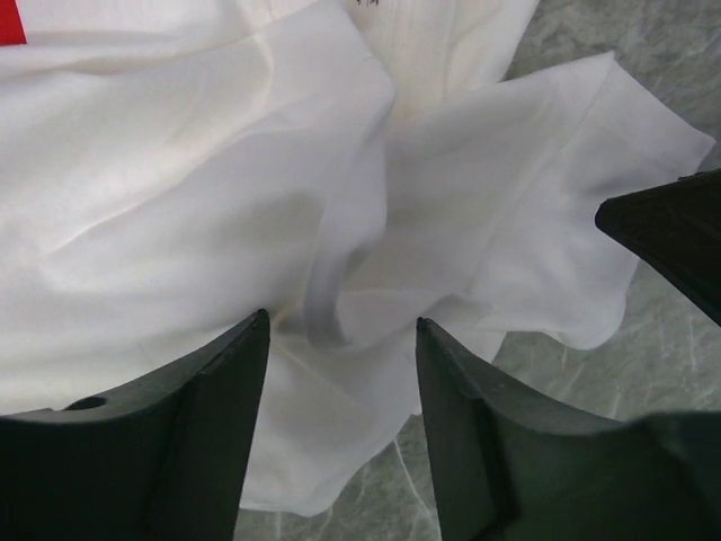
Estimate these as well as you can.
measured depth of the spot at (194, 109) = 15.6cm
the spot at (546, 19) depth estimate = 21.1cm
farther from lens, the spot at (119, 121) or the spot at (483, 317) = the spot at (483, 317)
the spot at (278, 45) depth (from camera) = 16.2cm
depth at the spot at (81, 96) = 14.6cm
